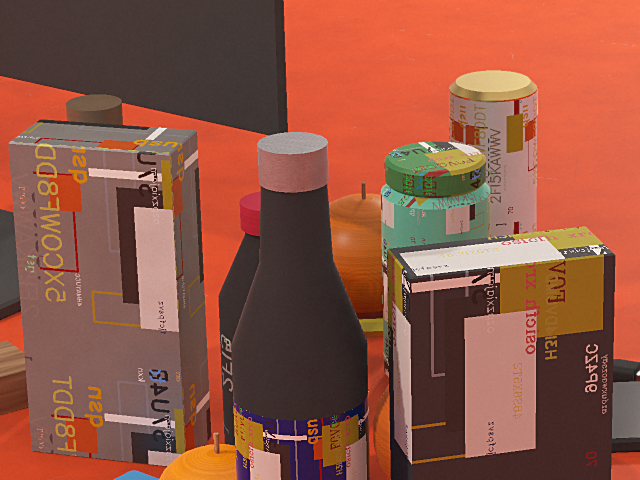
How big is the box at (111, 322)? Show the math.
True span ≈ 17.8 cm
Edges: (102, 124), (118, 460)
Span in pixels = √((118 − 102)² + (460 − 124)²) = 336 px
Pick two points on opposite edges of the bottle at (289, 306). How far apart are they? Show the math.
True span ≈ 4.7 cm
Edges: (243, 308), (352, 305)
Span in pixels = √((352 − 243)² + (308 − 305)²) = 109 px
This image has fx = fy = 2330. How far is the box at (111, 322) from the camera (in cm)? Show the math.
Distance from the camera = focal length × true span / span in pixels = 2330 × 17.8 / 336 = 123.4 cm
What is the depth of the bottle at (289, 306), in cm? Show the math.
Distance from the camera = focal length × true span / span in pixels = 2330 × 4.7 / 109 = 100.5 cm
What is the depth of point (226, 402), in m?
1.16
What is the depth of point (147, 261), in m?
1.19
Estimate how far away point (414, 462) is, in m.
1.01
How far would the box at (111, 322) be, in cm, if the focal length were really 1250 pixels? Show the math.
Distance from the camera = focal length × true span / span in pixels = 1250 × 17.8 / 336 = 66.2 cm
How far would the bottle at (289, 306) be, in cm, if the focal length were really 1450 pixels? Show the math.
Distance from the camera = focal length × true span / span in pixels = 1450 × 4.7 / 109 = 62.5 cm
